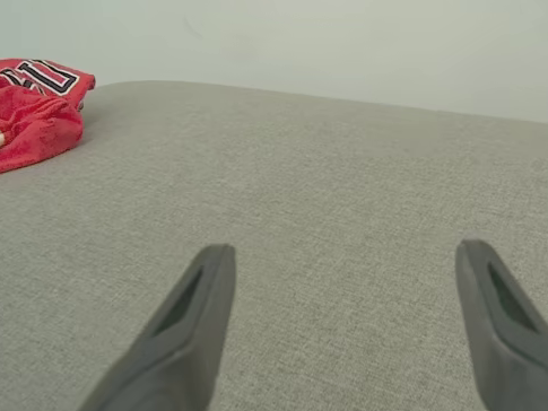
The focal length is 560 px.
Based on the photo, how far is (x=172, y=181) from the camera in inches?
14.89

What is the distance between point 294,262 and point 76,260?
125mm

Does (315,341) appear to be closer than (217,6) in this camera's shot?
Yes

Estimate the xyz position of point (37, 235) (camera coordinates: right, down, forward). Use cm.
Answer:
(-13.8, 1.8, 35.4)

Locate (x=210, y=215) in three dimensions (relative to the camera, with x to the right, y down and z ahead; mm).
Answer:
(-35, 6, 331)

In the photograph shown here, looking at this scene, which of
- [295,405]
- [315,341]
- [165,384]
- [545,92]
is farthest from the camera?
[545,92]

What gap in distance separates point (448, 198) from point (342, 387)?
0.139 m

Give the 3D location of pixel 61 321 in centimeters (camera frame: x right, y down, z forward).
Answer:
(-10.0, 5.6, 28.0)

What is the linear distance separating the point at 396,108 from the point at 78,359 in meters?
0.309

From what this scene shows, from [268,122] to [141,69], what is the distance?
0.500 m

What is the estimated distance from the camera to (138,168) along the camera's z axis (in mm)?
405

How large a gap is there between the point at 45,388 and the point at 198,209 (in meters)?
0.129

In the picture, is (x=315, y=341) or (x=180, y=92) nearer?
(x=315, y=341)

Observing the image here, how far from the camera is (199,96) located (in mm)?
557

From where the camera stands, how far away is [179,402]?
8.6 centimetres

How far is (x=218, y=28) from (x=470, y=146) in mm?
491

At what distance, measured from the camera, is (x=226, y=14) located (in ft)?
2.460

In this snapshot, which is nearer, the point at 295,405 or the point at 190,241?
the point at 295,405

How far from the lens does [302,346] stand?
0.230 metres

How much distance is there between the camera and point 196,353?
8.9cm

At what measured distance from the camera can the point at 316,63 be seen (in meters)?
0.697

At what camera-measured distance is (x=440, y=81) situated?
0.605 meters

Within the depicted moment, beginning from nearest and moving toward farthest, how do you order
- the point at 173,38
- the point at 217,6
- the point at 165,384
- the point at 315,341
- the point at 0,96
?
the point at 165,384 → the point at 315,341 → the point at 0,96 → the point at 217,6 → the point at 173,38
